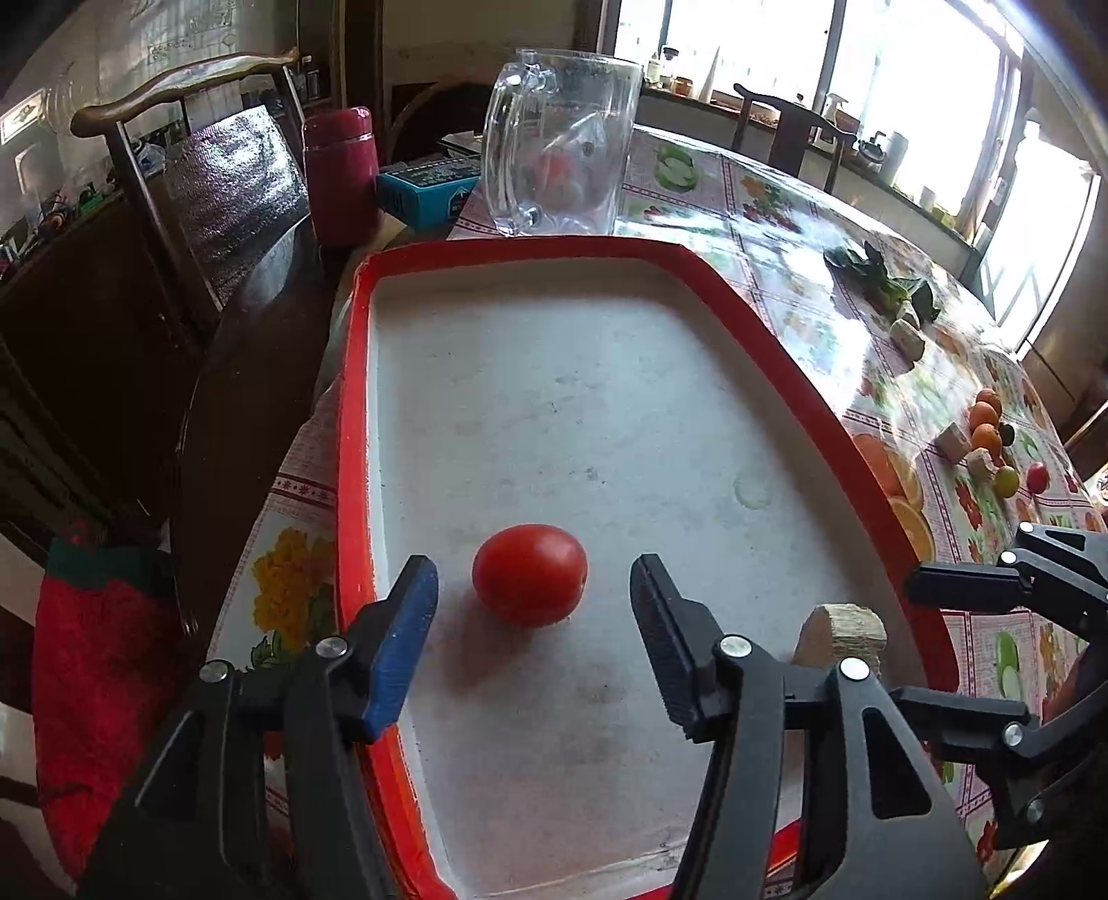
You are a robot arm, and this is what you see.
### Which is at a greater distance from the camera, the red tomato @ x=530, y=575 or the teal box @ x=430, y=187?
teal box

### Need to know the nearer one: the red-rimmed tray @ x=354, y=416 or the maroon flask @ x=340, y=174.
red-rimmed tray

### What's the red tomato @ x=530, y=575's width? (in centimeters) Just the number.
3.4

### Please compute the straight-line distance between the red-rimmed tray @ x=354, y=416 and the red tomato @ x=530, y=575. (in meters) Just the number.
0.088

